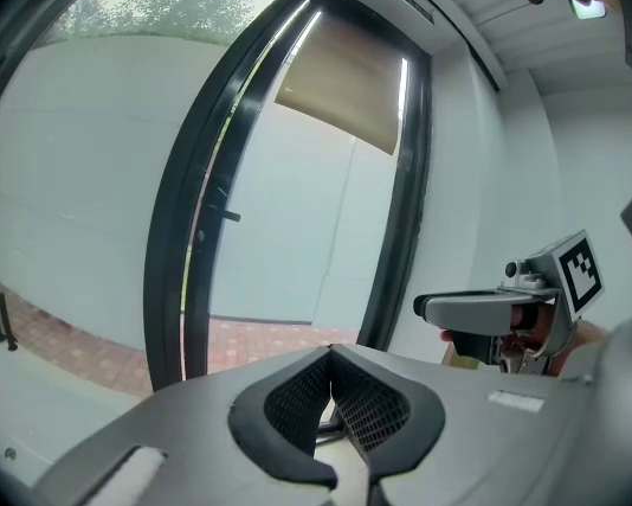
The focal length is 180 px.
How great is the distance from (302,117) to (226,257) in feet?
1.91

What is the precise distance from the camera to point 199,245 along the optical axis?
20.39 inches

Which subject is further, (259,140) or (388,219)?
(388,219)

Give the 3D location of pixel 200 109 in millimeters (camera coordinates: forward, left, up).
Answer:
(368, 330, 400)

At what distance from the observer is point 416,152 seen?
2.291 ft

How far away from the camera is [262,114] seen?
525mm

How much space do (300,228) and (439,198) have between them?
57.4cm

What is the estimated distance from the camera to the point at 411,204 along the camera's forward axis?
697mm

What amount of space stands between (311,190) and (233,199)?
276 millimetres

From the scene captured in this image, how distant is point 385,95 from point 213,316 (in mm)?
1222

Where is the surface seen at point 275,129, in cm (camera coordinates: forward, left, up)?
(55.2, 14.9, 43.9)

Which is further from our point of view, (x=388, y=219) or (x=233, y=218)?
(x=388, y=219)

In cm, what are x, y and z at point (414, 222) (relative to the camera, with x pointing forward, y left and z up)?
(68.7, -41.8, 12.9)

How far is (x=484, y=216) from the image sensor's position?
1.470ft

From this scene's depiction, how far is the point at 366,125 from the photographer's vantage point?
0.65 meters

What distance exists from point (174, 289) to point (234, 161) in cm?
43.4

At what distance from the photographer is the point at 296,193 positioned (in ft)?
2.01

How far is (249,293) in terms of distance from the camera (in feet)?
1.98

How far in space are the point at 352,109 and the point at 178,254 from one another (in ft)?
2.72

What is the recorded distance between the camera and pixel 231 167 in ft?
1.71
